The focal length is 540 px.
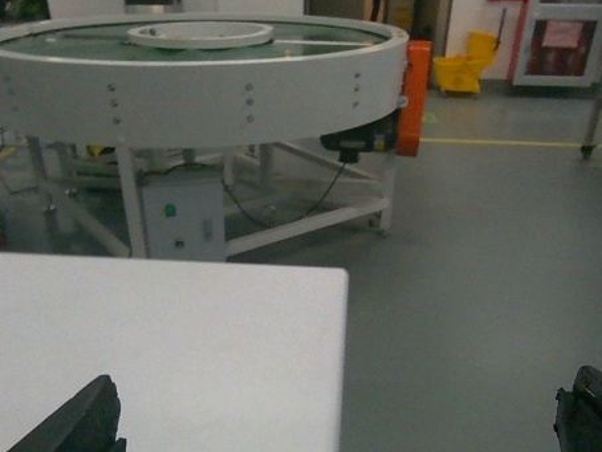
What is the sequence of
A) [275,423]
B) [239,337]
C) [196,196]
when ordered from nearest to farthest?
[275,423] → [239,337] → [196,196]

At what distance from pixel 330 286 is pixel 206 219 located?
1218 millimetres

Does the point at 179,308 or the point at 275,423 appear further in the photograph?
the point at 179,308

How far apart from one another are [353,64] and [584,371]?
5.663 ft

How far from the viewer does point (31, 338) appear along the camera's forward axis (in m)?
0.526

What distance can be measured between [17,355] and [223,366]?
0.655 ft

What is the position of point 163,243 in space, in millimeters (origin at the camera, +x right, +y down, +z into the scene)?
(-450, 59, 1761)

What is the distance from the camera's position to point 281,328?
0.538 m

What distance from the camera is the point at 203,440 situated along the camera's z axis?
0.407 meters

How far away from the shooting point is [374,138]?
2.128 meters

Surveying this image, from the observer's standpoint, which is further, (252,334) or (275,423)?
(252,334)

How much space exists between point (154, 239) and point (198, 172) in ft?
0.848

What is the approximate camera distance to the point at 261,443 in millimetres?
403

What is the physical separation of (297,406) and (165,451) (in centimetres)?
11.3

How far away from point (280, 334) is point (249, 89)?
45.76 inches

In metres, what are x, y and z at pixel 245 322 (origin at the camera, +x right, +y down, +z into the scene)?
(-0.057, 0.101, 0.549)

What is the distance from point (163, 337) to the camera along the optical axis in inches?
20.76

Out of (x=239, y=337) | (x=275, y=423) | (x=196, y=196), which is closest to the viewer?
(x=275, y=423)

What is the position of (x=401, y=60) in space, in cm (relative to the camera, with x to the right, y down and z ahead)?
(36.1, -59.6, 200.0)

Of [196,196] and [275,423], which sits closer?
[275,423]

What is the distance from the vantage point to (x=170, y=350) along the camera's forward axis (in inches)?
20.07

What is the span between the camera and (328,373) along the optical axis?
0.480m

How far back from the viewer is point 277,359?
0.495m
